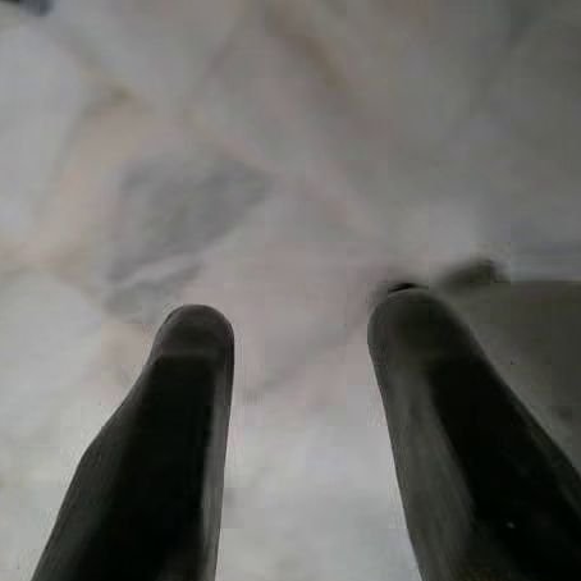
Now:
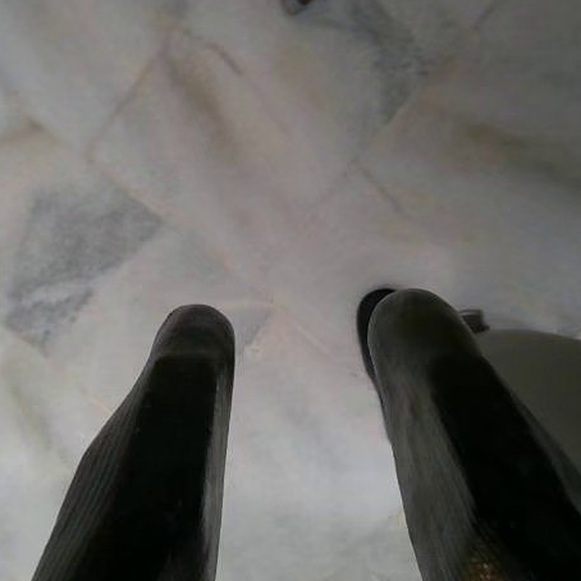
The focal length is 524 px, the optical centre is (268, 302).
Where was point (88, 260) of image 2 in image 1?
[194, 231]
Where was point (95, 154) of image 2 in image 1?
[189, 116]
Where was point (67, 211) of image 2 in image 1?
[164, 181]
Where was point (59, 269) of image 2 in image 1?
[162, 244]
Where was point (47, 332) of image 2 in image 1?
[153, 312]
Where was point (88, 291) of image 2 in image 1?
[195, 264]
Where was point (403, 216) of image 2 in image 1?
[541, 149]
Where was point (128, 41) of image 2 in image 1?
out of view
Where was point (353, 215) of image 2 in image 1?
[485, 153]
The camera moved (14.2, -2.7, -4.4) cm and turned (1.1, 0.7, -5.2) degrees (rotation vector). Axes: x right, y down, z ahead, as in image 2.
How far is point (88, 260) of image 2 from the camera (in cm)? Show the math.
Match in image 1: (194, 231)
Lens distortion: small
With the camera's turn undone = (194, 231) rotated by (-1.1, -0.7, 5.2) degrees = (194, 234)
Parallax in x = 194 - 88 = 106 px
Pixels from centre = 194 - 268 = -74 px
Depth = (focal length · move right - pixels from centre · move ahead) / parallax = (524 · 14.2 - (-74) · (-4.4)) / 106 = (7440.8 - 325.6) / 106 = 7115.2 / 106 = 67.1 cm
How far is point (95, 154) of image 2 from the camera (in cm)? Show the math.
Match in image 1: (189, 116)
Lens distortion: small
With the camera's turn undone = (189, 116) rotated by (-1.1, -0.7, 5.2) degrees = (200, 120)
Parallax in x = 200 - 95 = 105 px
Pixels from centre = 200 - 268 = -68 px
Depth = (focal length · move right - pixels from centre · move ahead) / parallax = (524 · 14.2 - (-68) · (-4.4)) / 105 = (7440.8 - 299.2) / 105 = 7141.6 / 105 = 68.0 cm
